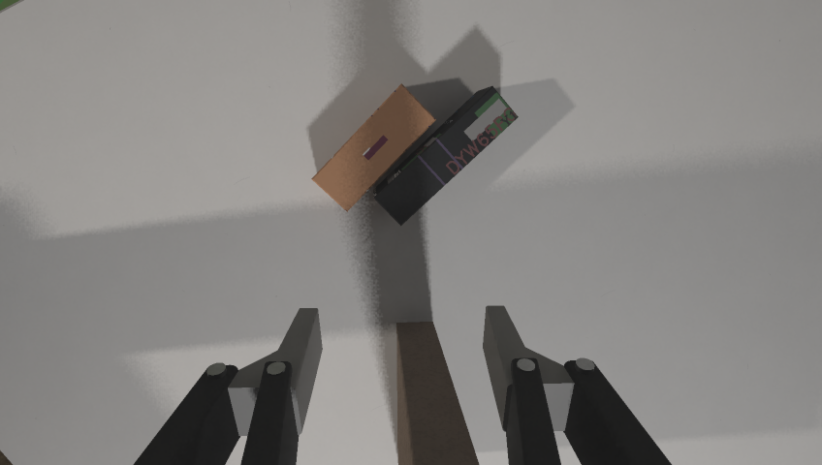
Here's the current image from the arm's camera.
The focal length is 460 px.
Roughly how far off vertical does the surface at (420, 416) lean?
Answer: Around 0 deg.
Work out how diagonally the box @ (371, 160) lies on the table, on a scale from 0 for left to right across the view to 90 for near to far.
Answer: Around 45 deg.
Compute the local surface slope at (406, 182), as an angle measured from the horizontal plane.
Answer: Around 0 deg.
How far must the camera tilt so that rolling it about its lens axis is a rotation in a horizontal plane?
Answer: Around 14 deg.
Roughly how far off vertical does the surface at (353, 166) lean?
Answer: Around 90 deg.
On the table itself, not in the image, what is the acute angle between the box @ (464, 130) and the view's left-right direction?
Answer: Around 43 deg.
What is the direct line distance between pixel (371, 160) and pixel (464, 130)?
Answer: Around 2 inches.
